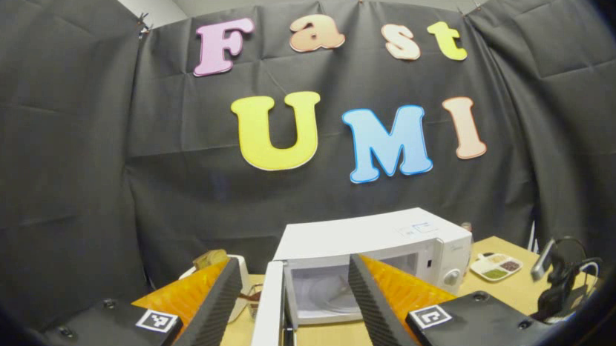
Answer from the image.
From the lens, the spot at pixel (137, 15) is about 82.9 cm away.
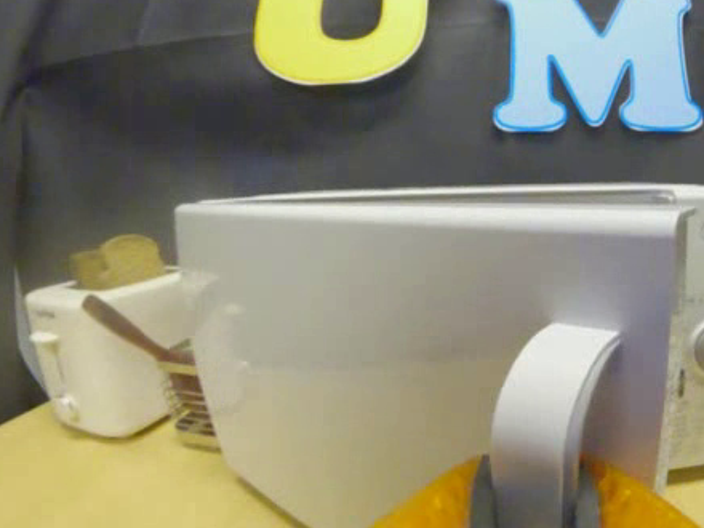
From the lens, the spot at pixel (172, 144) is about 81.4 cm away.
